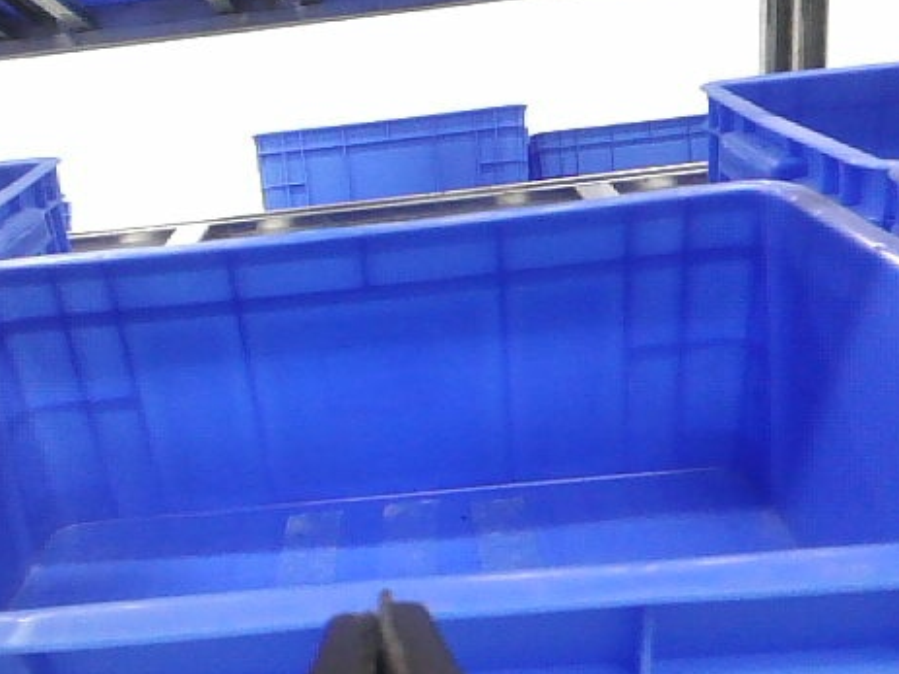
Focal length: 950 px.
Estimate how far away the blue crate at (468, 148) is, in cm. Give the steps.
Actual size ≈ 40.1 cm
Edge pixels: (261, 173), (527, 142)
Size in pixels = √((527 − 261)² + (173 − 142)²) = 268 px
Depth = focal length × actual size / size in pixels = 950 × 40.1 / 268 = 142.1 cm
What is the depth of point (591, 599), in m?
0.199
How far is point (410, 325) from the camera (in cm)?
49.7
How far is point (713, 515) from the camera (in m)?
0.491
